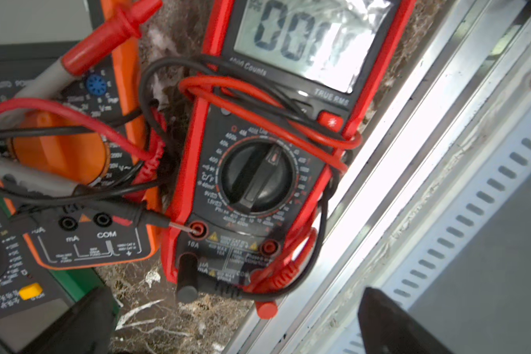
Moving the black probe at (129,210) away from the photo's centre by pushing: which side is the pusher on, right or left?
Answer: Right
If a photographer sorted just the red multimeter at (274,115) and the aluminium rail at (395,163) into near and far layers, would the red multimeter at (274,115) go in the foreground or the background?
Answer: The foreground
If the arm carries something sideways from the orange multimeter at (31,82) to the red multimeter at (274,115), which direction does it move across the picture, right or left?
Answer: Right
If image x increased to the left instead, would the x of the aluminium rail at (395,163) minus the x of the red multimeter at (274,115) be negative or positive?
Answer: Negative
In the camera image, which way should you move to go from the black probe at (129,210) toward the aluminium rail at (395,163), left or right?
Answer: Right
